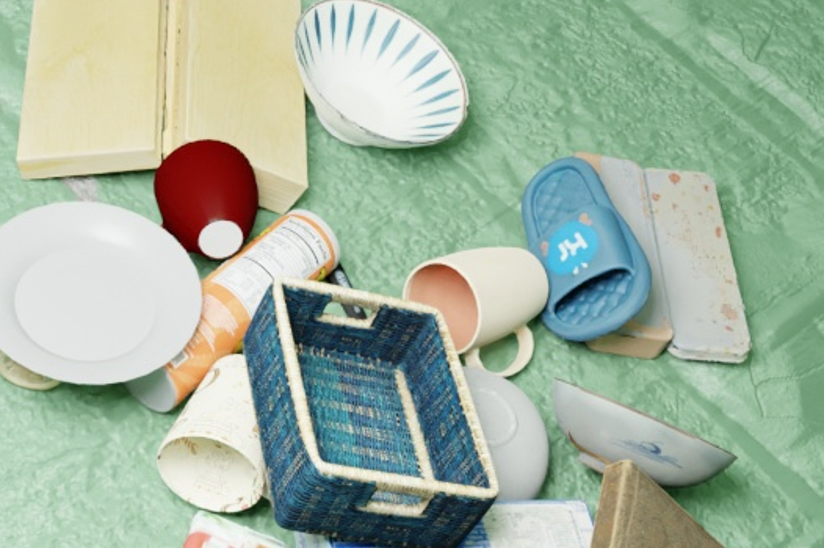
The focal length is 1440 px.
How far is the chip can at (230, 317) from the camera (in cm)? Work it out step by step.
Edge pixels: (131, 394), (327, 224)
Physical size across the view ≈ 20.8 cm
Size in the image = √((327 − 131)² + (394 − 224)²) = 259 px
Distance = focal length × physical size ÷ size in the image = 1440 × 20.8 ÷ 259 = 115.6 cm
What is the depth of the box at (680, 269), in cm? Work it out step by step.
Edge pixels: (634, 161), (634, 357)
Physical size across the view ≈ 17.8 cm
Size in the image = 357 − 161 = 196 px
Distance = focal length × physical size ÷ size in the image = 1440 × 17.8 ÷ 196 = 130.8 cm
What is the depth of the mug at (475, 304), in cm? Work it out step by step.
Edge pixels: (402, 295), (548, 295)
Physical size across the view ≈ 12.2 cm
Size in the image = 548 − 402 = 146 px
Distance = focal length × physical size ÷ size in the image = 1440 × 12.2 ÷ 146 = 120.3 cm
